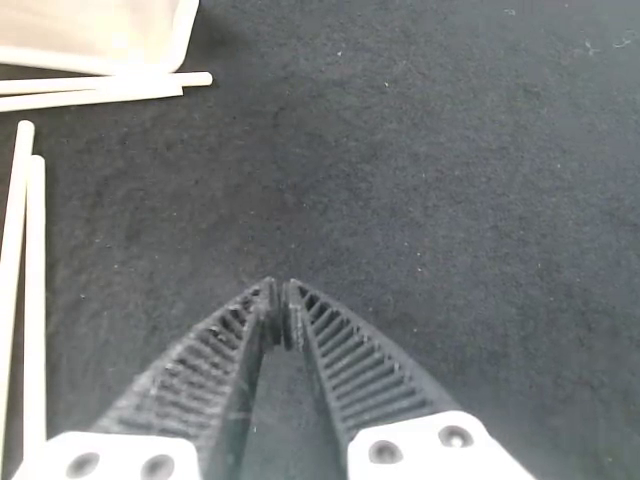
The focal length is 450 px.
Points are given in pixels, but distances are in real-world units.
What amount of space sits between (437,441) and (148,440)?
0.161ft

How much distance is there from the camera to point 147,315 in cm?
16.6

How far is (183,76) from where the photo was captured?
21.3cm

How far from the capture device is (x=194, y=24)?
23.0cm

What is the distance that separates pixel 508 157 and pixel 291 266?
0.383ft

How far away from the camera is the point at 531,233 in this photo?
198 mm

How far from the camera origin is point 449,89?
22.9 cm

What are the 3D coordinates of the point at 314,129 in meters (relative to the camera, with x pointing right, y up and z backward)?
(0.000, 0.048, -0.210)

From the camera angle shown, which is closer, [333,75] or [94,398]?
[94,398]

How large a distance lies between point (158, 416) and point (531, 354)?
14.4 cm

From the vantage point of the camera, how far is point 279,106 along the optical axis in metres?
0.214

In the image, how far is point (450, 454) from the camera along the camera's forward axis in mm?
75

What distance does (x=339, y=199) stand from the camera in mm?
195

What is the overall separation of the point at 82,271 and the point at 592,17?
30.0 centimetres

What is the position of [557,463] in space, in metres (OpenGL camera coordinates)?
(0.085, -0.080, -0.159)

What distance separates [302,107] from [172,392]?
155mm

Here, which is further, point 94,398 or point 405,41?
point 405,41

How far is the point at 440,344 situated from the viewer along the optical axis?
6.81 inches

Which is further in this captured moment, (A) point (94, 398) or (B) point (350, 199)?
(B) point (350, 199)

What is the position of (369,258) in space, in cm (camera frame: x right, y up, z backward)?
(2.3, -1.0, -18.5)

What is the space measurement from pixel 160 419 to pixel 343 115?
164 mm
